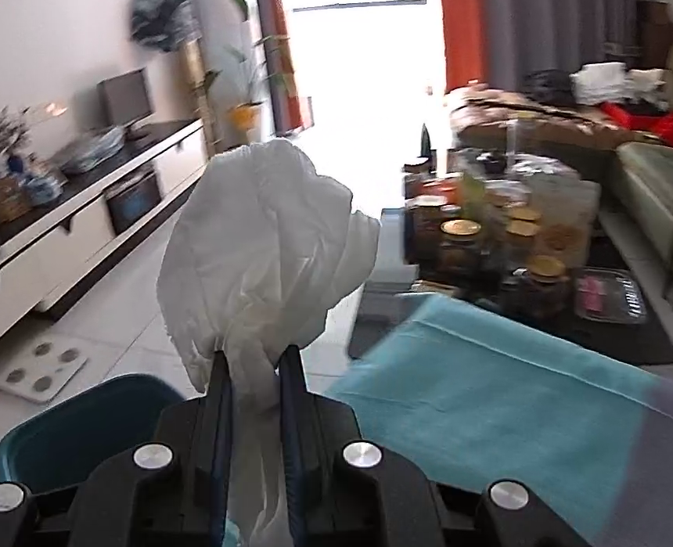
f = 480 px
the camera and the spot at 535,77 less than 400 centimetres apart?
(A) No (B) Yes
(B)
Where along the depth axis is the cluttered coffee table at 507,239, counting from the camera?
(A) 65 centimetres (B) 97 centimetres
(B)
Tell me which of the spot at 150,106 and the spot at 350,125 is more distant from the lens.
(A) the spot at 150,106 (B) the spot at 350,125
(B)
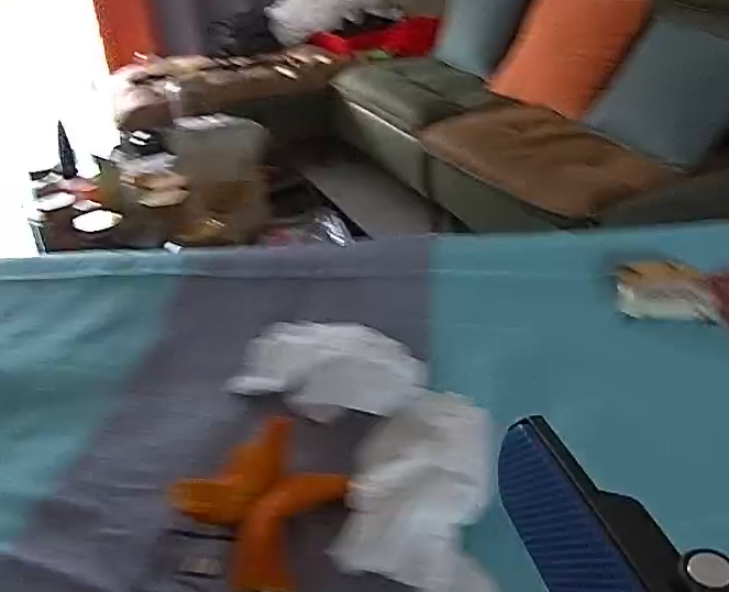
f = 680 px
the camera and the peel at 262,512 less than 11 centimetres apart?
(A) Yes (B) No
(B)
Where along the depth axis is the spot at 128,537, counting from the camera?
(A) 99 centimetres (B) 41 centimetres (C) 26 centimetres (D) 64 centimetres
(C)
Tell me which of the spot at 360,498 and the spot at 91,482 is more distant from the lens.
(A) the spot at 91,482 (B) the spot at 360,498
(A)
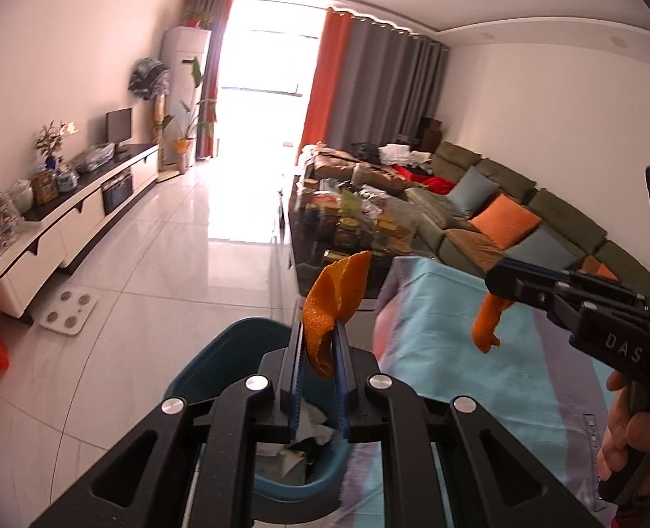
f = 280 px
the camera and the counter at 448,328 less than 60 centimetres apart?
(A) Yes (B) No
(A)
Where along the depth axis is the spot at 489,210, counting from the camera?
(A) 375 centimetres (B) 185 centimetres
(B)
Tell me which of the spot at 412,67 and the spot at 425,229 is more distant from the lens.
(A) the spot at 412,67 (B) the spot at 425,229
(A)
